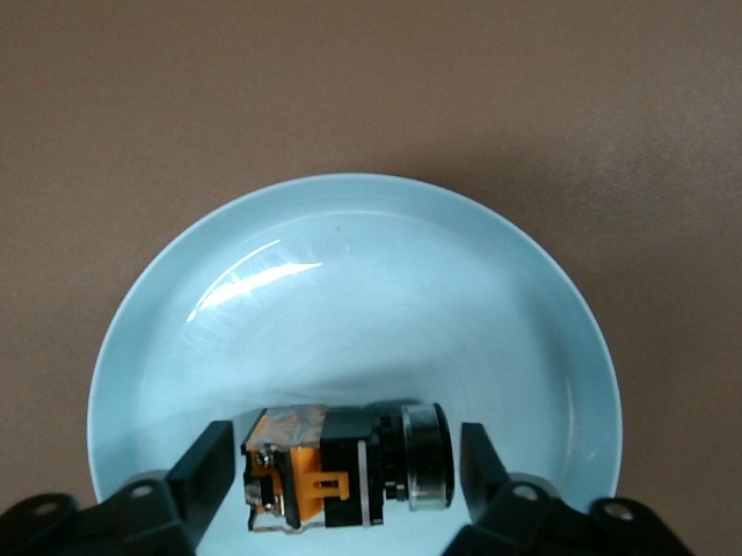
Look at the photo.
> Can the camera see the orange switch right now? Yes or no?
Yes.
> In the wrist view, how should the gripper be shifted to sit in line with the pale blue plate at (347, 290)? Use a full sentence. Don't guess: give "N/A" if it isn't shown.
For a straight-on approach to the pale blue plate at (347, 290), shift the end effector 0.0 cm to the right and 5.9 cm up.
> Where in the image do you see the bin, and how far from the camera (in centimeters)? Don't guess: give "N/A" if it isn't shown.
N/A
